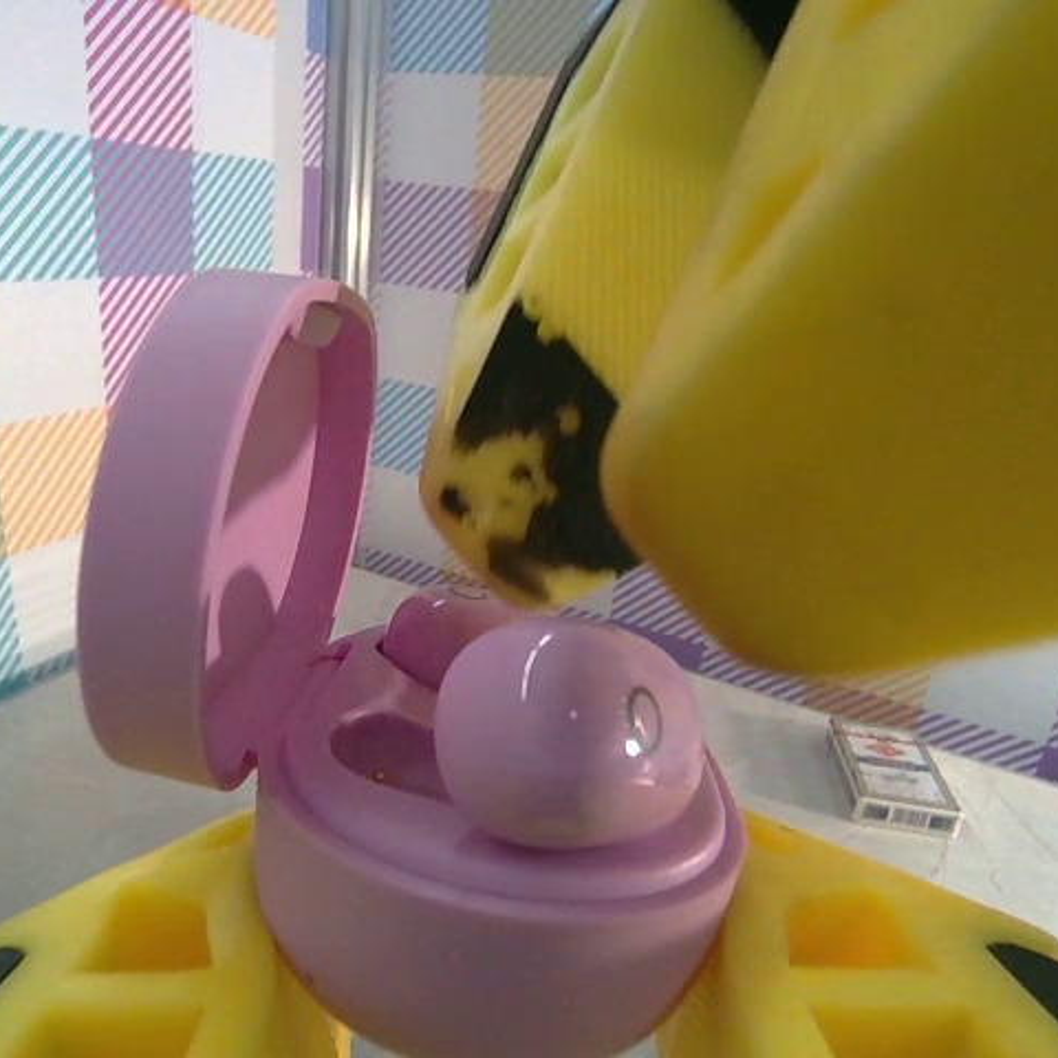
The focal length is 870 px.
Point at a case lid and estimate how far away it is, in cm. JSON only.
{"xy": [210, 441], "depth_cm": 6.8}
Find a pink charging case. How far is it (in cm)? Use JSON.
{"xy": [455, 942], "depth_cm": 6.4}
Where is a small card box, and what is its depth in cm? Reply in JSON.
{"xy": [895, 787], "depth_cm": 52.1}
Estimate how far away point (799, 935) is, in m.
0.073
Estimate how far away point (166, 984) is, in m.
0.062
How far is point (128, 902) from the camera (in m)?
0.073
